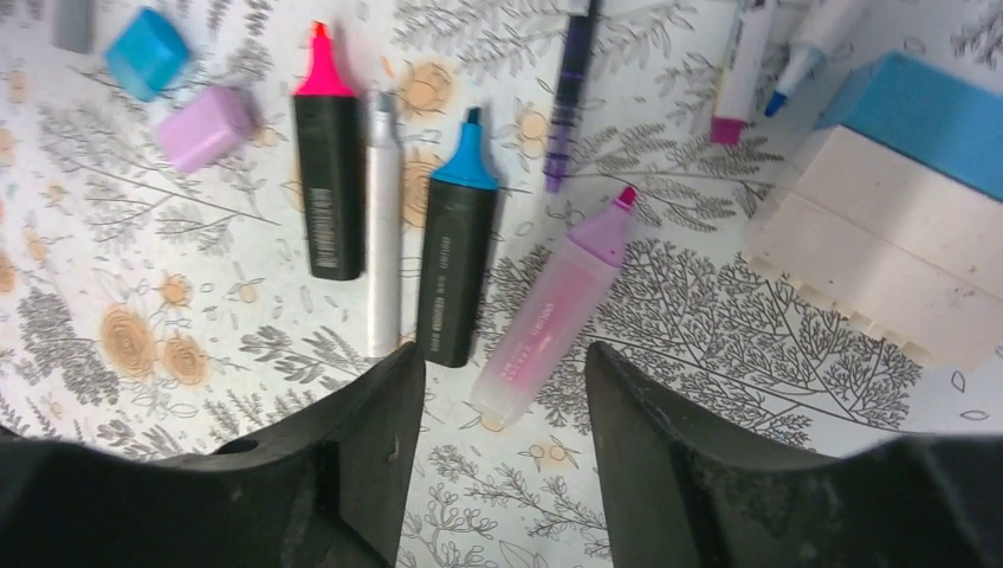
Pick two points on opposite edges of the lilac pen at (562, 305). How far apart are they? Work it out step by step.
Physical size ≈ 2.3 cm
Opposite edges: (533, 287), (587, 321)
Size in the image = √((587 − 533)² + (321 − 287)²) = 64 px
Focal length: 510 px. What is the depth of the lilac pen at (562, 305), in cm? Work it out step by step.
Distance = focal length × physical size ÷ size in the image = 510 × 2.3 ÷ 64 = 18.3 cm
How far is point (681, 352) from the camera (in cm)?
18.7
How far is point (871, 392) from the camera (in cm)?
17.0
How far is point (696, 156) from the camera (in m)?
0.17
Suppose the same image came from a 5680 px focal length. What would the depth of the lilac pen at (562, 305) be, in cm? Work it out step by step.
Distance = focal length × physical size ÷ size in the image = 5680 × 2.3 ÷ 64 = 204.1 cm
